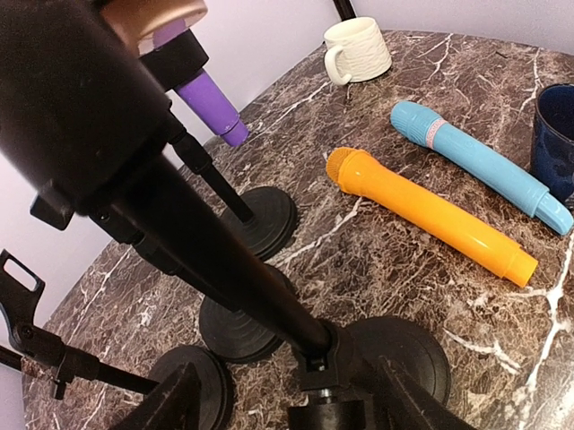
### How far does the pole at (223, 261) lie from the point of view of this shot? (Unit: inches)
It's about 2.2 inches away.

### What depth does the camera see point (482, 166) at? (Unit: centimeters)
24.4 centimeters, roughly.

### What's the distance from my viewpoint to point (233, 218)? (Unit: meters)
That's 0.377 meters.

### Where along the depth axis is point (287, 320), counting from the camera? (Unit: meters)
Approximately 0.079 meters.

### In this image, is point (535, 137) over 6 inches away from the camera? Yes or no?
Yes.

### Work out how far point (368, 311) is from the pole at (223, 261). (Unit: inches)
8.8 inches

